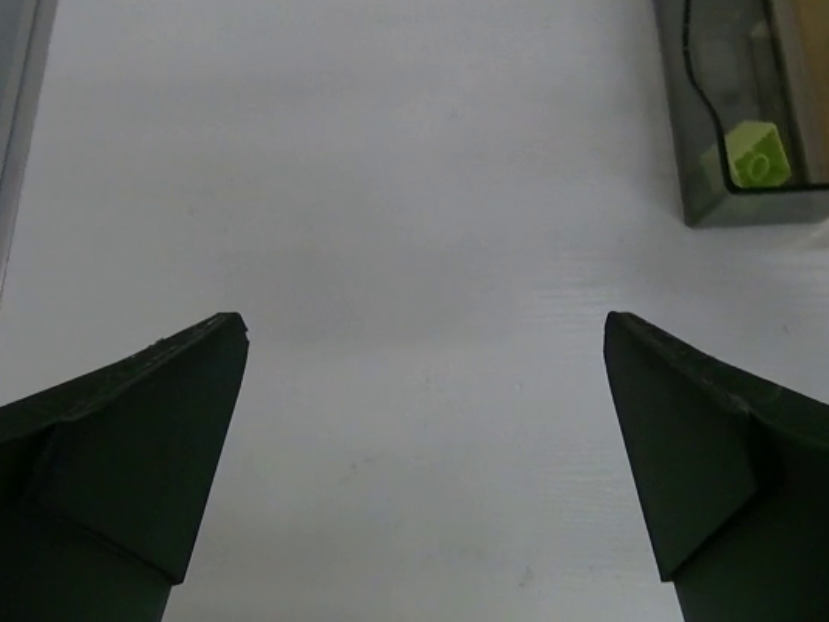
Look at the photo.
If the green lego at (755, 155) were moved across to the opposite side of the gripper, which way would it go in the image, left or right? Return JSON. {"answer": "left"}
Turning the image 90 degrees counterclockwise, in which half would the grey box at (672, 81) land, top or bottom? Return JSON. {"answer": "top"}
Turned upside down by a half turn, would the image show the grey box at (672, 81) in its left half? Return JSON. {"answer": "yes"}
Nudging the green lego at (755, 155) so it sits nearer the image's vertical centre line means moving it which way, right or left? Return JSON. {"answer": "left"}
